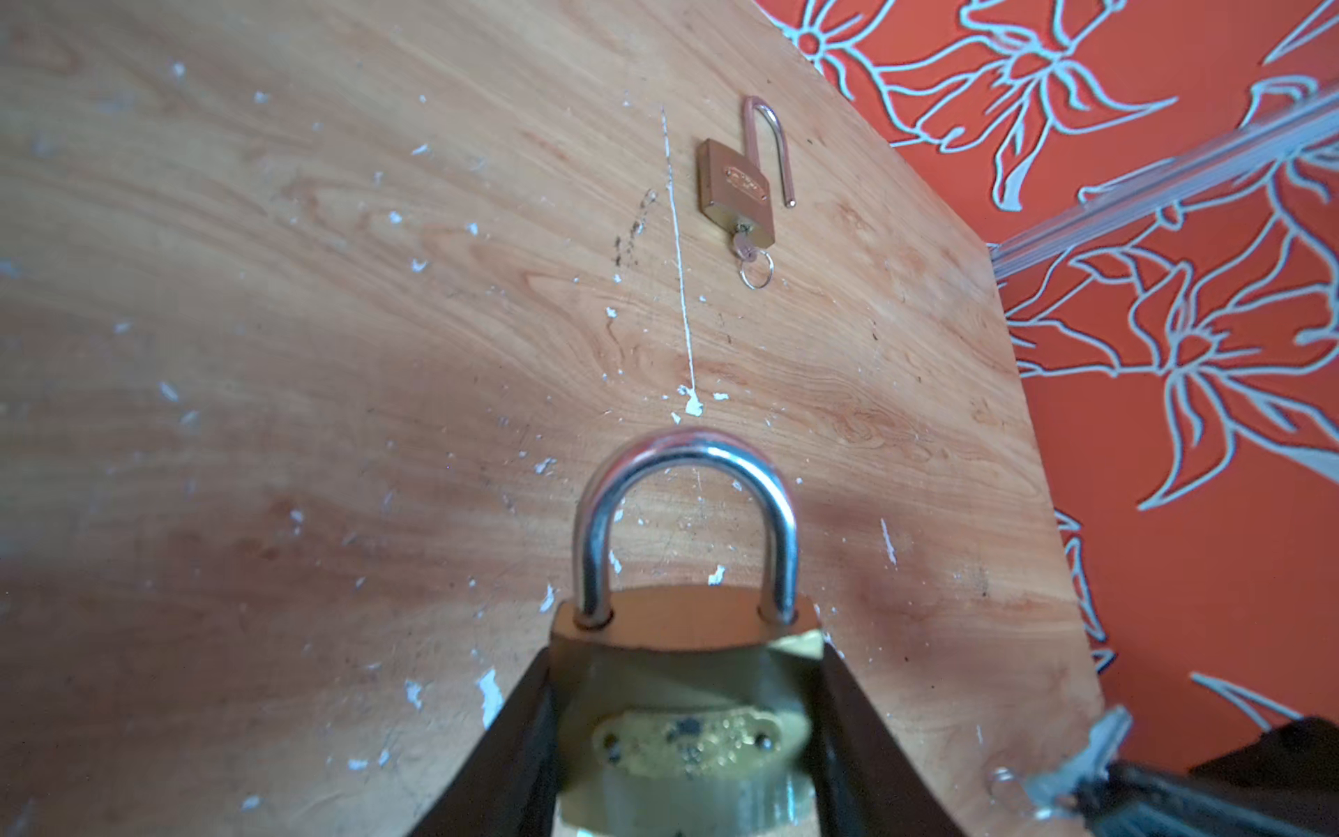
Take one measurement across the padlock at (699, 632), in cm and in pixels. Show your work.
Real span ≈ 4.7 cm
Opposite edges: (551, 632), (821, 632)
Span in pixels = 821 - 551 = 270 px
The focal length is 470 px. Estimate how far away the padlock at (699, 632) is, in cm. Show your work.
Distance from the camera = focal length · real span / span in pixels = 470 · 4.7 / 270 = 8.2 cm
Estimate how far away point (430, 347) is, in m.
0.165
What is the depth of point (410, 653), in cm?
13.9
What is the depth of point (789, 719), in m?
0.081
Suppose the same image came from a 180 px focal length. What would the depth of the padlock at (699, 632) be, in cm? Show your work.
Distance from the camera = focal length · real span / span in pixels = 180 · 4.7 / 270 = 3.1 cm
